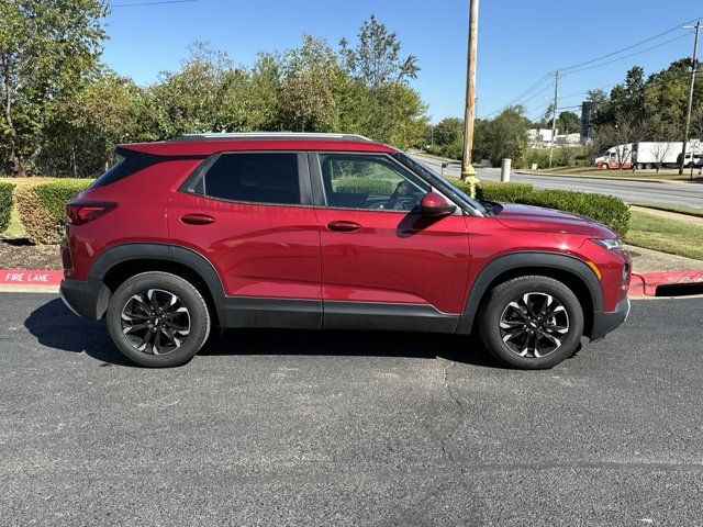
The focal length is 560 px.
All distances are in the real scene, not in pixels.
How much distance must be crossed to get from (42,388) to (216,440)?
1657 mm

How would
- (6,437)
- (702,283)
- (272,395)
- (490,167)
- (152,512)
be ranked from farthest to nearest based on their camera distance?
(490,167) > (702,283) > (272,395) > (6,437) > (152,512)

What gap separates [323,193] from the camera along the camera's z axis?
14.2 feet

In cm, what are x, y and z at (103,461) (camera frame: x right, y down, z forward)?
(-138, 110, 313)

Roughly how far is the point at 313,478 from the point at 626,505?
5.11 feet

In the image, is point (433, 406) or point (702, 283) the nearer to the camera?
point (433, 406)

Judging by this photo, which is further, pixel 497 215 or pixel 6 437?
pixel 497 215

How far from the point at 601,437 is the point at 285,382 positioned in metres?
2.19

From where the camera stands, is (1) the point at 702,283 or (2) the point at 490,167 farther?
(2) the point at 490,167

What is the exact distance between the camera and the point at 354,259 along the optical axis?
167 inches

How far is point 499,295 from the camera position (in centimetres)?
430

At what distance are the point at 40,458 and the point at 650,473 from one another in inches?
132

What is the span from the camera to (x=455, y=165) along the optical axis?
63906 mm

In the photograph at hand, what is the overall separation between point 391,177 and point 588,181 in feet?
133

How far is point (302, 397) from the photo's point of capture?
397 cm

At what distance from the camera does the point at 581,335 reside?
440 centimetres

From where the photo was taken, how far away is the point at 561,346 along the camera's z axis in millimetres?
4383

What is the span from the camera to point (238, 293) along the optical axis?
4.38 meters

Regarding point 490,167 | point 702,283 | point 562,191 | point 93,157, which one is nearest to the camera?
point 702,283

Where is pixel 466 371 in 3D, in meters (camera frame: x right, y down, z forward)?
(0.91, 0.86, 4.46)

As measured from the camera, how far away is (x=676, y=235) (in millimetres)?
11305

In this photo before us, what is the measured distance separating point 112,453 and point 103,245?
1.76 metres

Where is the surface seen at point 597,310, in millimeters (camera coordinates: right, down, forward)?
(1881, 358, 4309)
